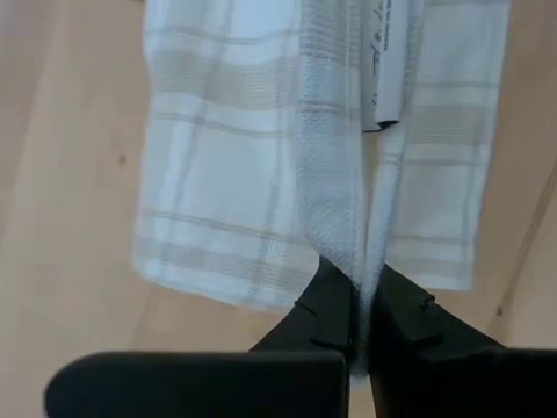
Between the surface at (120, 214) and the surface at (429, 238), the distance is 17cm.
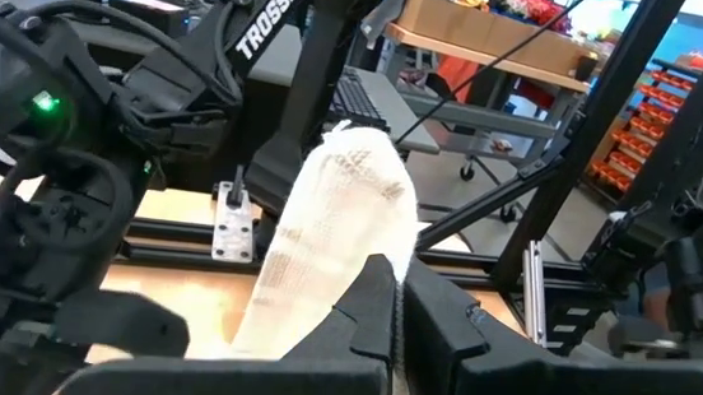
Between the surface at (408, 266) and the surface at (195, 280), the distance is 46cm.
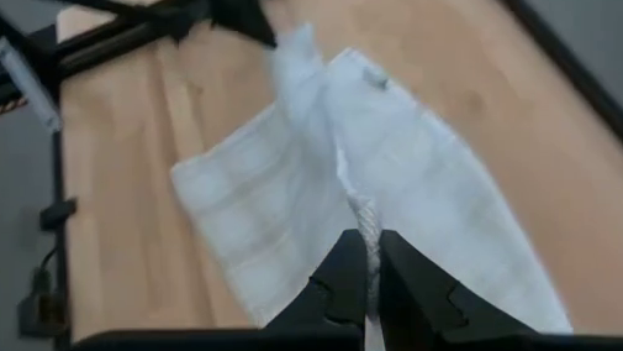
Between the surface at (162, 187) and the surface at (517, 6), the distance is 59cm.
